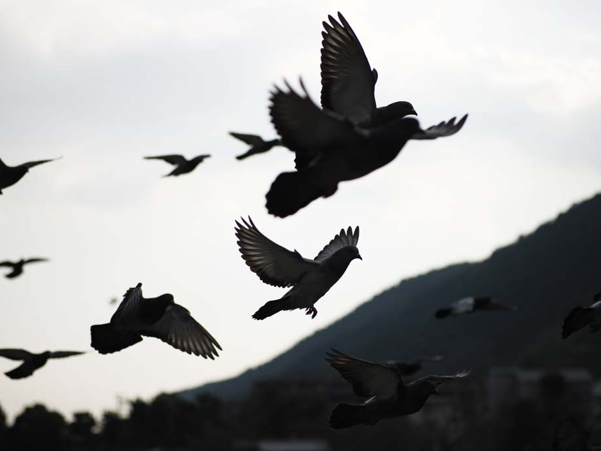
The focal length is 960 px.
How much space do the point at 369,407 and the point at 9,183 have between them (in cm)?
607

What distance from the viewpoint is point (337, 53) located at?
979 centimetres

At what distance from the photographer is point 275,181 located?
316 inches

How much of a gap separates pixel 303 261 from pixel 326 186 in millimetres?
3136

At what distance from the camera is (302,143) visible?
7879 millimetres

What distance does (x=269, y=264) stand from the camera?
11.3m

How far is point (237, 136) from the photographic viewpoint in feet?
53.8

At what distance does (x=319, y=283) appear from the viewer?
11118 millimetres

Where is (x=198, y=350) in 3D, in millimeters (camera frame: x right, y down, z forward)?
(-1233, 1515, 11606)

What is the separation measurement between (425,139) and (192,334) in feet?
15.8

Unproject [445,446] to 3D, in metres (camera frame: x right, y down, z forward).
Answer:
(10.20, 15.60, 67.71)

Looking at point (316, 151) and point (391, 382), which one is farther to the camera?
point (391, 382)

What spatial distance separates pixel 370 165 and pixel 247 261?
3.61 m

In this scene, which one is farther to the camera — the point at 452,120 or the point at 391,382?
the point at 391,382

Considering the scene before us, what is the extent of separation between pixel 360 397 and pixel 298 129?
4378 millimetres

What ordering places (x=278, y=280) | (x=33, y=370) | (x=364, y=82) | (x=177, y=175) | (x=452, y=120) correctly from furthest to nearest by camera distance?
(x=177, y=175)
(x=33, y=370)
(x=278, y=280)
(x=364, y=82)
(x=452, y=120)

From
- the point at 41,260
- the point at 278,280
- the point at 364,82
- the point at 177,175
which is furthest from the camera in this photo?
the point at 41,260

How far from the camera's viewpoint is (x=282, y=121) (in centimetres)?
772

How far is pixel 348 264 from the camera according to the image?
443 inches

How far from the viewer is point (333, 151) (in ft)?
26.0

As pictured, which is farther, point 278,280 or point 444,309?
point 444,309

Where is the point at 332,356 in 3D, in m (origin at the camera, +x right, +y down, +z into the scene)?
(0.35, 1.41, 10.40)

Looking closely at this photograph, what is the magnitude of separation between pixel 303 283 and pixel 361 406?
1.56 metres
